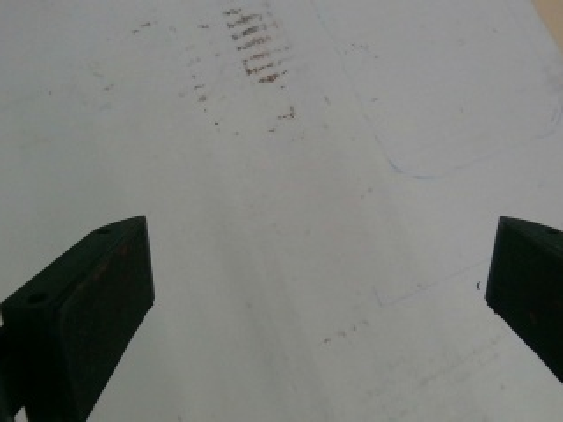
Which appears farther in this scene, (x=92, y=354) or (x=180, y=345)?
(x=180, y=345)

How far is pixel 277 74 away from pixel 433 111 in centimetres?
13.1

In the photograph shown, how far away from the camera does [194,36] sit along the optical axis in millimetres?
298

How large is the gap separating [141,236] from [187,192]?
180mm

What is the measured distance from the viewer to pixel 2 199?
253 millimetres

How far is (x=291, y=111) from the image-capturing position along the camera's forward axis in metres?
0.29

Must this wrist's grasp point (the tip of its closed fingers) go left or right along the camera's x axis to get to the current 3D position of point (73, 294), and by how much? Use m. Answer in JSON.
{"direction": "left", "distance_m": 0.044}

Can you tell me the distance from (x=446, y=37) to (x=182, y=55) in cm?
22.5

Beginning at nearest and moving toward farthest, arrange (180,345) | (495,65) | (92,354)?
(92,354), (180,345), (495,65)

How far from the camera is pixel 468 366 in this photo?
0.872 feet

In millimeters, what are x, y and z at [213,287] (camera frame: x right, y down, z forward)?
(-45, 51, 256)

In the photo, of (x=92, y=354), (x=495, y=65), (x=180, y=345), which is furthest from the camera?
(x=495, y=65)

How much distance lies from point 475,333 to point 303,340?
126 mm

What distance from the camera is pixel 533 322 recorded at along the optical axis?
83 mm

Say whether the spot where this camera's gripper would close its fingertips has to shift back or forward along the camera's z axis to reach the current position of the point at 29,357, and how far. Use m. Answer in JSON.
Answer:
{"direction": "back", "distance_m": 0.051}

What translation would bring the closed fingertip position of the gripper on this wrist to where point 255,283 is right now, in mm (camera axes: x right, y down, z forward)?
(-27, 43, 148)

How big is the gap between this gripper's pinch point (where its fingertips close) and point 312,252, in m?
0.16

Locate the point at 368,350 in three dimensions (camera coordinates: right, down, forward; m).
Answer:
(0.059, 0.095, 0.259)

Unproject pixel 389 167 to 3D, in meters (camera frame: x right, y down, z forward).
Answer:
(0.083, -0.033, 0.294)

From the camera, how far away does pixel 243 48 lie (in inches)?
11.87

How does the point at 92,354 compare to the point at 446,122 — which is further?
the point at 446,122

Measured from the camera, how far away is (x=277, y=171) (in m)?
0.28

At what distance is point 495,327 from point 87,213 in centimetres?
29.8

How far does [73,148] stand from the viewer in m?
0.27

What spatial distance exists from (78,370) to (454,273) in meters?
0.27

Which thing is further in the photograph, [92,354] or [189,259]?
[189,259]

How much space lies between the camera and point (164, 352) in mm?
243
